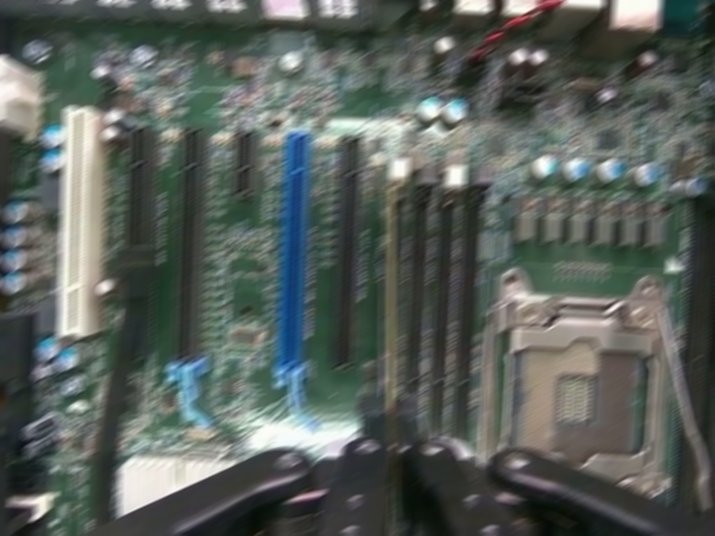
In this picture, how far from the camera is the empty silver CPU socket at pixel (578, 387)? The camera is 7.7in from the empty silver CPU socket at pixel (578, 387).
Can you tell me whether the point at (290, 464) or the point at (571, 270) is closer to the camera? The point at (290, 464) is in front.
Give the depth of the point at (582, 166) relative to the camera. The depth is 7.3in.
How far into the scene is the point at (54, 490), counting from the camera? It's 7.9in away.
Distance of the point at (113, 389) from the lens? It's about 7.3in away.
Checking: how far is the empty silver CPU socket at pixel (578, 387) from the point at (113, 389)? 7.2in
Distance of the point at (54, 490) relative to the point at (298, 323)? About 4.9in.
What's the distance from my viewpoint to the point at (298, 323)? Roughly 7.4in from the viewpoint.
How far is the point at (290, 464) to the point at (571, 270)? Roughly 5.8in.
